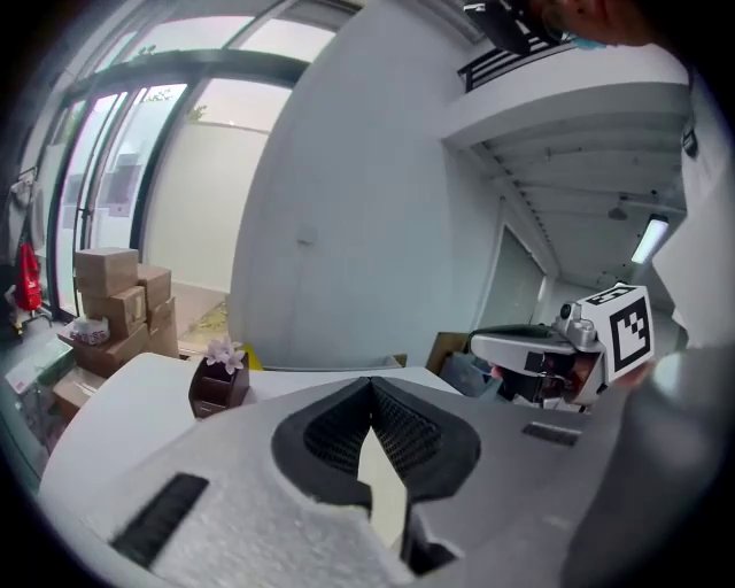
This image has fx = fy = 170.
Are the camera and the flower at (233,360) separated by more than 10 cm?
yep
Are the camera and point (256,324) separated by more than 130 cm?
nope
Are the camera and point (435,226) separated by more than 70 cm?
yep
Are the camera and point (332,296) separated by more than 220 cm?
nope
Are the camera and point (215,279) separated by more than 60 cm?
yep
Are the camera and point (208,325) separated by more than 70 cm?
yep
